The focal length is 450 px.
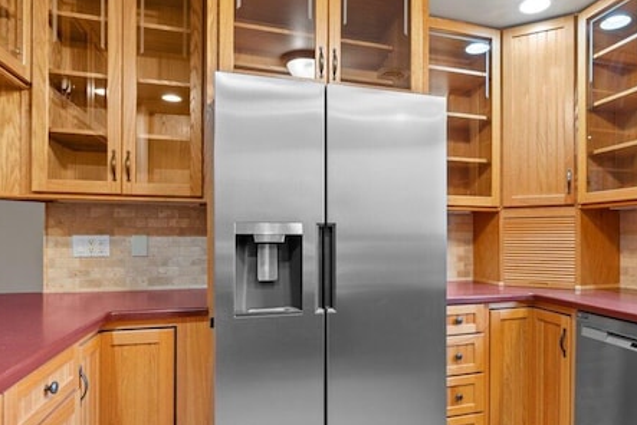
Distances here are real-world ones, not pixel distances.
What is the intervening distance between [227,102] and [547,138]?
1.72m

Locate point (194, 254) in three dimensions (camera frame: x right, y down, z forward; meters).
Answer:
(-0.64, 0.23, 2.48)

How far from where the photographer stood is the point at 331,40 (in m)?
2.03

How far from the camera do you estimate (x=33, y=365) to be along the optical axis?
1182 mm

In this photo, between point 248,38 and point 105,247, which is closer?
point 248,38

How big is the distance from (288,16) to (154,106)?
0.74 meters

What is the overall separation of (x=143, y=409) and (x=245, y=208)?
919 millimetres

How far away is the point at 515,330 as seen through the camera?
217 cm

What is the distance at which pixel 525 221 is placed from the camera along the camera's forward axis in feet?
8.10

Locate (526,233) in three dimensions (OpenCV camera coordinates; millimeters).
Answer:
(1191, 118, 2456)

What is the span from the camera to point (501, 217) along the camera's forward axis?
2.53 meters

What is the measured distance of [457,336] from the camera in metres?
2.10

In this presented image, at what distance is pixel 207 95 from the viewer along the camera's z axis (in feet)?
6.33

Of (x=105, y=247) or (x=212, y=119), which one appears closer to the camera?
(x=212, y=119)

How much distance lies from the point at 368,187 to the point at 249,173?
453 millimetres

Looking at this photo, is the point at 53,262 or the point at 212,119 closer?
the point at 212,119

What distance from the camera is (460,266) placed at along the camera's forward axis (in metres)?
2.78

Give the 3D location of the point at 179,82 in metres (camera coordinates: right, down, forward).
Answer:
(-0.63, -0.60, 2.23)

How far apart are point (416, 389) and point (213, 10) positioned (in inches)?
68.7

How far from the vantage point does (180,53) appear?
2.27 meters

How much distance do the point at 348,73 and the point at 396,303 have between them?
1.05m
